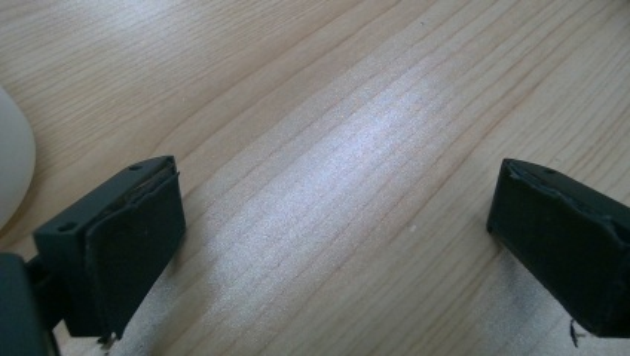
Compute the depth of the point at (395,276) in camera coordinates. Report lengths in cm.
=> 9.3 cm
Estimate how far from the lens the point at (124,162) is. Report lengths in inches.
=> 4.1 in
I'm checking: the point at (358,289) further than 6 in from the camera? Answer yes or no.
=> no
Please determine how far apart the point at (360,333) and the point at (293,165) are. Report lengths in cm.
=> 5.3 cm
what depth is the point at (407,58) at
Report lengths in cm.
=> 12.5 cm
